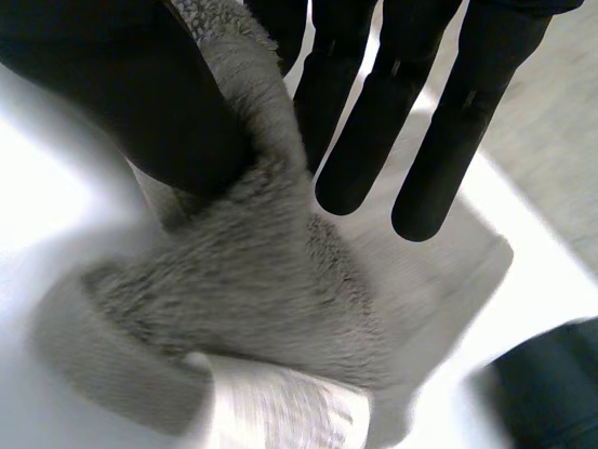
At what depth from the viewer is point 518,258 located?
36.9 centimetres

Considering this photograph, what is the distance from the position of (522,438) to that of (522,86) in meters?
0.45

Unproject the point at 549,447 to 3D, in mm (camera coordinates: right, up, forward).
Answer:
(97, -86, 166)

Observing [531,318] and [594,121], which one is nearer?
[531,318]

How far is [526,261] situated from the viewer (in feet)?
1.23

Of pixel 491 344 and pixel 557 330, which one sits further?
pixel 491 344

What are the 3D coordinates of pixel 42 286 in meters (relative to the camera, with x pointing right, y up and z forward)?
(-0.072, -0.017, 0.116)

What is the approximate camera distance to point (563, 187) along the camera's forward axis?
0.51 meters

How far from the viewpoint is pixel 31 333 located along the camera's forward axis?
0.356 feet

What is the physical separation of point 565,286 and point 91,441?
427mm

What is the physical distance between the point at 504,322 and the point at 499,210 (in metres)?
0.18

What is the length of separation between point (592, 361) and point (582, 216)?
0.39m

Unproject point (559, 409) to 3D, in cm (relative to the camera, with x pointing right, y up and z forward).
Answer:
(10.3, -7.3, 17.1)

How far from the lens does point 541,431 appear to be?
17.2 cm

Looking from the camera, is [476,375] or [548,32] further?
[548,32]

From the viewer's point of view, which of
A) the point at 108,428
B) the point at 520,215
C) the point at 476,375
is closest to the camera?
the point at 108,428

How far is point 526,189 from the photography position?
20.86 inches

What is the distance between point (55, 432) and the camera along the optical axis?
0.330 ft

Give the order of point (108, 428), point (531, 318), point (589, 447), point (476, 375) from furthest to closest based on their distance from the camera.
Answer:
point (531, 318) > point (476, 375) > point (589, 447) > point (108, 428)

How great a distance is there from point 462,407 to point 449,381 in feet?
0.04

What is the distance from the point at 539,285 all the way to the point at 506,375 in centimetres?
20.4

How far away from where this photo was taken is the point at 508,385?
18.7 centimetres

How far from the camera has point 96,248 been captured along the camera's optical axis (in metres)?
0.13
